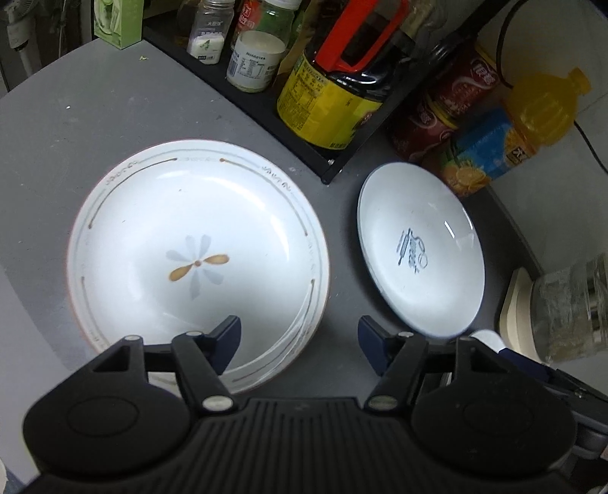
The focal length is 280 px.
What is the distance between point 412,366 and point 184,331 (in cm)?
16.6

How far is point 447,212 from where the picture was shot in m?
0.325

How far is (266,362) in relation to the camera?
0.182 m

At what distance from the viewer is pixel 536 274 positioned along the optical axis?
0.388 m

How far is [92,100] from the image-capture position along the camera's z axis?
215mm

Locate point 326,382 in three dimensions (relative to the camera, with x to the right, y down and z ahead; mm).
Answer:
(22, 112, 224)

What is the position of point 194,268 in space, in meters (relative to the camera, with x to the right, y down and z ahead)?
(-0.083, 0.013, 0.208)

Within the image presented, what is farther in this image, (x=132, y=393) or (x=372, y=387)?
(x=372, y=387)

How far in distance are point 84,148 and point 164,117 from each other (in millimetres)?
90

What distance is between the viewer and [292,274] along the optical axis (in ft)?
0.731

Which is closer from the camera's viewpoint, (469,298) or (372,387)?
(372,387)

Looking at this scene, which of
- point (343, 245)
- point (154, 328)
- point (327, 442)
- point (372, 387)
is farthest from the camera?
point (343, 245)

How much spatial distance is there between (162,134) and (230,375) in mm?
228

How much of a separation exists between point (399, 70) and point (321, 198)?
14.9cm

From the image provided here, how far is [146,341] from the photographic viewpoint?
6.73 inches

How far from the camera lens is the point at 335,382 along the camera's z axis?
22.7 cm

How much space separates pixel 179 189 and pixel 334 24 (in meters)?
0.188

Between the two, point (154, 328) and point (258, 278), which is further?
point (258, 278)

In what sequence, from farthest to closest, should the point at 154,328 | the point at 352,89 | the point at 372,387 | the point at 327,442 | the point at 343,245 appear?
the point at 343,245, the point at 372,387, the point at 352,89, the point at 154,328, the point at 327,442

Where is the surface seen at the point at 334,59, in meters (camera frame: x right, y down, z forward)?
(0.027, -0.155, 0.188)

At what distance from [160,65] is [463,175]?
1.329 feet

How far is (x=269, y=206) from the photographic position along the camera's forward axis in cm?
23.5

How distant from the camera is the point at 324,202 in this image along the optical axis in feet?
0.932
